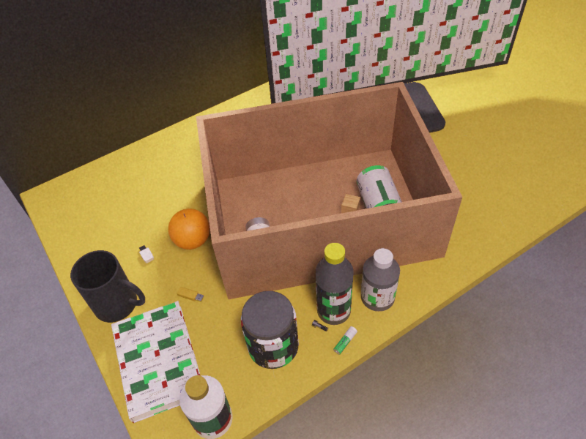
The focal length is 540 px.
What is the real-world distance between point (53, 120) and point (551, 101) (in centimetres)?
108.0

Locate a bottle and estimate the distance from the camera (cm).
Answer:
(379, 281), 86.3 cm

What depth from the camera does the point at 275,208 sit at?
1081 mm

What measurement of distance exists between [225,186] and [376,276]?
41.0 centimetres

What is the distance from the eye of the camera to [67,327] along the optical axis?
6.237 feet

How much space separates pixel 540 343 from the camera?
69.85 inches

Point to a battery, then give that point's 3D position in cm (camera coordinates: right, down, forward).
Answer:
(345, 340), at (8.6, 19.8, 88.7)

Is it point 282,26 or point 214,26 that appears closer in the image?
point 282,26

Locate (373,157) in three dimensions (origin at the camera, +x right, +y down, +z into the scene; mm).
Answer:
(172, -132, 1155)

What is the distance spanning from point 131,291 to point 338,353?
37.2 centimetres

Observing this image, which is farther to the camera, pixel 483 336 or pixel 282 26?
pixel 483 336

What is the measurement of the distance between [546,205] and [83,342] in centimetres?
152.3

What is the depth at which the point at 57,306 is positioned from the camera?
1956 mm

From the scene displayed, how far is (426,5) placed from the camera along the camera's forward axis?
3.405ft

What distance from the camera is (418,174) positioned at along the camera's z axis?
101.4 cm

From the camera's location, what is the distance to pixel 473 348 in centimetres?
177.5

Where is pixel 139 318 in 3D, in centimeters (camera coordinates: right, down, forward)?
(-26.1, 16.9, 92.3)

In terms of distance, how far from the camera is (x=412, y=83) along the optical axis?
128.9cm

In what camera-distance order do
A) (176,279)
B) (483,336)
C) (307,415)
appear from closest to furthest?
(176,279) < (307,415) < (483,336)
